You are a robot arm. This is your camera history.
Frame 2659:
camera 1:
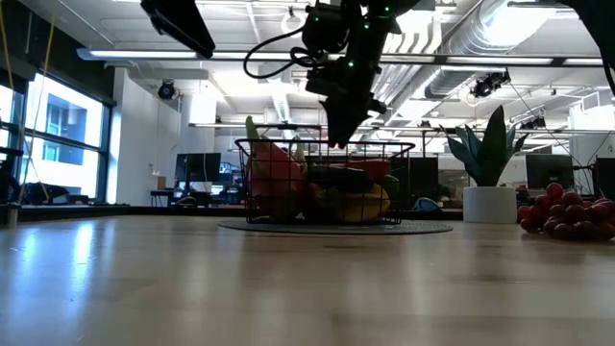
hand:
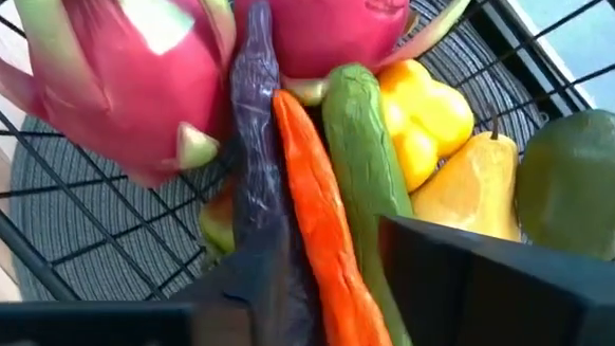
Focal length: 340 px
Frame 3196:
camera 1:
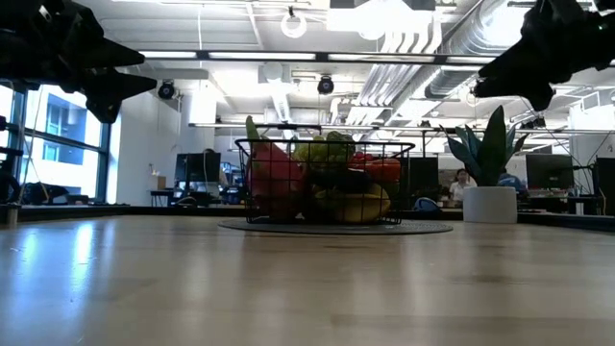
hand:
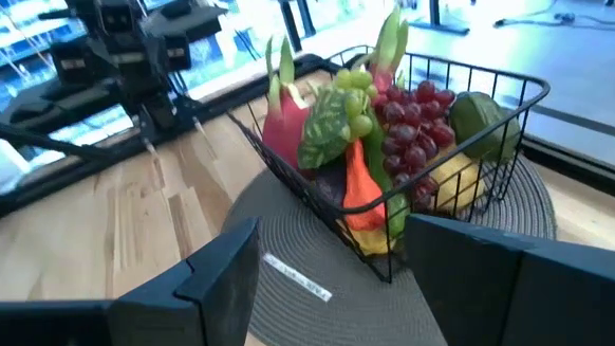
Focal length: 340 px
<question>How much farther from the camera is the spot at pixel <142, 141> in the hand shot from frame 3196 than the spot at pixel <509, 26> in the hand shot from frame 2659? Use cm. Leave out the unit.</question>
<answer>44.8</answer>
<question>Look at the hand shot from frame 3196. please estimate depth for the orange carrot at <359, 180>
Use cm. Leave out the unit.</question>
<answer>29.7</answer>
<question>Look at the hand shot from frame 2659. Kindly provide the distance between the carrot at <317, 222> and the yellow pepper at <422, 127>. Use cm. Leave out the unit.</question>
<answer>7.6</answer>
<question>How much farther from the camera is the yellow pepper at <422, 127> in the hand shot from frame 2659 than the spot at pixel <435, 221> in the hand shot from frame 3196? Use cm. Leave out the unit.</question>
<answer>7.8</answer>
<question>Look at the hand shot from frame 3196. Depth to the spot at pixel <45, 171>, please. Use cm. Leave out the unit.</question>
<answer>72.5</answer>
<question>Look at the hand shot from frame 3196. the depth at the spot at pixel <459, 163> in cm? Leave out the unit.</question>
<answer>31.3</answer>
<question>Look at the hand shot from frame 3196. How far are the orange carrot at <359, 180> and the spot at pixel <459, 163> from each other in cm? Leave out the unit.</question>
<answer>9.6</answer>
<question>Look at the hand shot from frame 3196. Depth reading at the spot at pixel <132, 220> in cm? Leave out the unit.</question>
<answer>52.1</answer>
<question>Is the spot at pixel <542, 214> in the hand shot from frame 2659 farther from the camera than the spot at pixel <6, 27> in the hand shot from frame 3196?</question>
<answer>nope</answer>
